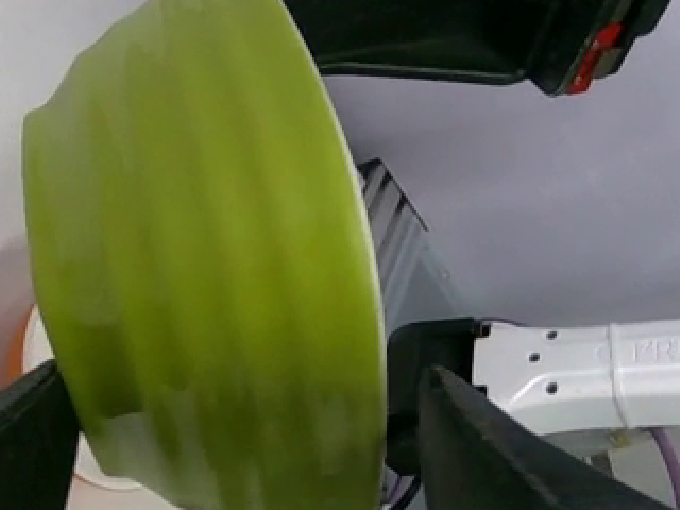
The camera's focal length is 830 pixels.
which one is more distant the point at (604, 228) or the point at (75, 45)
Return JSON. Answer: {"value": "point at (604, 228)"}
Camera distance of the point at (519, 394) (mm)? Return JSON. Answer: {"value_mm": 483}
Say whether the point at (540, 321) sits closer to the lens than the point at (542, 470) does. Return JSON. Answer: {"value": false}
